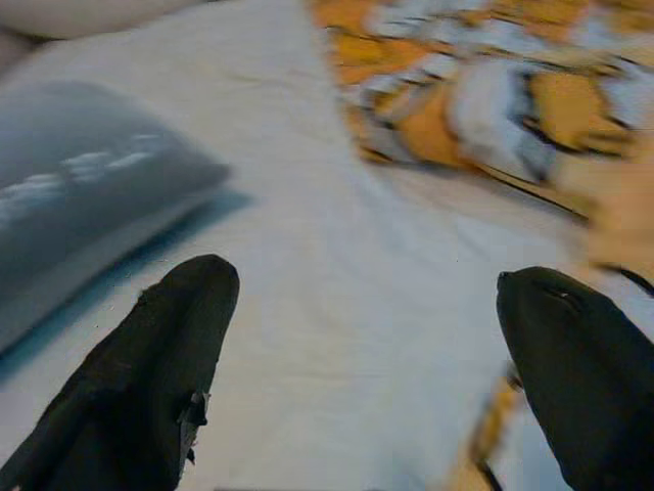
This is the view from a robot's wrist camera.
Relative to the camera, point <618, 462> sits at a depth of 6 centimetres.
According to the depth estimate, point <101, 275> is 40 centimetres from the camera.
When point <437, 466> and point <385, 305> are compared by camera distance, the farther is point <385, 305>.
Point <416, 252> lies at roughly 34 centimetres from the camera.
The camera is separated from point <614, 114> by 31 centimetres.
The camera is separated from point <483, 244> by 33 centimetres.
